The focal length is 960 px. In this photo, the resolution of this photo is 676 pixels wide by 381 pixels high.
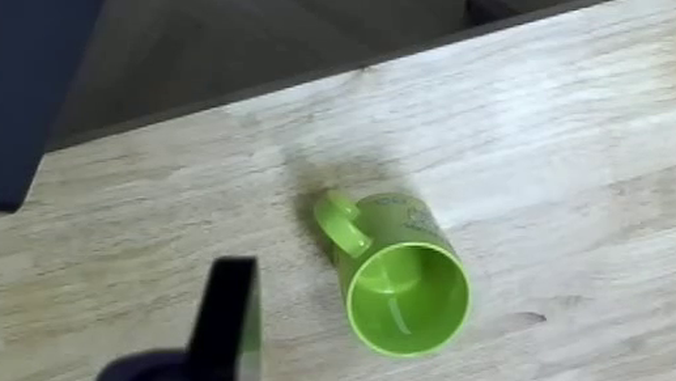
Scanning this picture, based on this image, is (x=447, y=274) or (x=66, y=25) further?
(x=447, y=274)

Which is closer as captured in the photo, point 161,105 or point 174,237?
point 174,237

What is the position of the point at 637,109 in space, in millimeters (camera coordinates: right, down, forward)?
(223, -61, 714)

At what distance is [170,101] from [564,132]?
78.7 cm

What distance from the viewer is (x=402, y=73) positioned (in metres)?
0.683

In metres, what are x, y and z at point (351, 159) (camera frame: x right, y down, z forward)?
(0.009, -0.023, 0.701)

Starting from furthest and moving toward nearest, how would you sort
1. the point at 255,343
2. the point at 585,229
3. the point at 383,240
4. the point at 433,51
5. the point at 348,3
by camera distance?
the point at 348,3, the point at 585,229, the point at 433,51, the point at 383,240, the point at 255,343

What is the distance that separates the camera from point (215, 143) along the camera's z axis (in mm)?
685

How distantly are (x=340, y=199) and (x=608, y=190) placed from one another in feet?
0.699

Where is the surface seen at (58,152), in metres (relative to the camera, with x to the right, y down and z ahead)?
(-0.196, -0.027, 0.674)

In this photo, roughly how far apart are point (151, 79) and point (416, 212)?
769 millimetres

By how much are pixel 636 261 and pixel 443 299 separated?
0.589 ft

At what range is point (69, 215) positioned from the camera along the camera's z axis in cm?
69.2

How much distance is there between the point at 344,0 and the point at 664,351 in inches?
29.03

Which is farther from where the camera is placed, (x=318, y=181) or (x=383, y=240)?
(x=318, y=181)

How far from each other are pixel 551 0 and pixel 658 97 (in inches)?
28.03

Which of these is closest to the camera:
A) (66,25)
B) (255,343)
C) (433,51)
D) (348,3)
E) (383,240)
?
(255,343)

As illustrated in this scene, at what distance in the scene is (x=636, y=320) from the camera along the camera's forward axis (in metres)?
0.781

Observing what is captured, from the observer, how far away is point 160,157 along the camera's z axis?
2.245 ft

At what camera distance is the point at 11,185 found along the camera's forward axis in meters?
0.296

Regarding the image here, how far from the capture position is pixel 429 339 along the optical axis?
2.175ft

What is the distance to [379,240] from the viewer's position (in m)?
0.639

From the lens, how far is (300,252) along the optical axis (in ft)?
2.373
